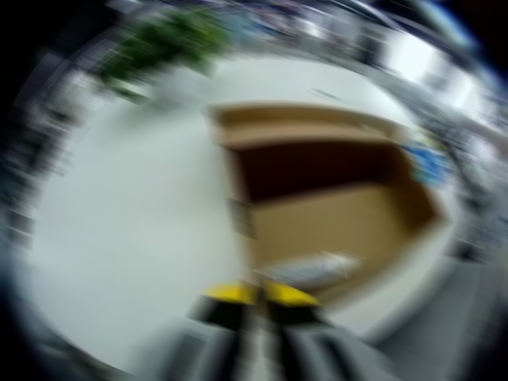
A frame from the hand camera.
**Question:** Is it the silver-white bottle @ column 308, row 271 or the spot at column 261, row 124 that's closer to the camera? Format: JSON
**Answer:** {"value": "silver-white bottle @ column 308, row 271"}

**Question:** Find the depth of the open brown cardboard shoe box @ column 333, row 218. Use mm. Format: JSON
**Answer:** {"value_mm": 225}

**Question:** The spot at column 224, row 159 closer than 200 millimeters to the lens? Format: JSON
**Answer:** {"value": false}

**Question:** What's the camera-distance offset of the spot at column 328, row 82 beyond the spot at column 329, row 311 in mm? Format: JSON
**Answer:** {"value_mm": 337}

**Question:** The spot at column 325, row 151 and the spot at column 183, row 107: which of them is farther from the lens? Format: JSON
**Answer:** {"value": "spot at column 183, row 107"}

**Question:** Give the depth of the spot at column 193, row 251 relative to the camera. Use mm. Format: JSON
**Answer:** {"value_mm": 195}

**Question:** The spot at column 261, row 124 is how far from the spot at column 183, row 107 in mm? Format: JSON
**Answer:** {"value_mm": 237}

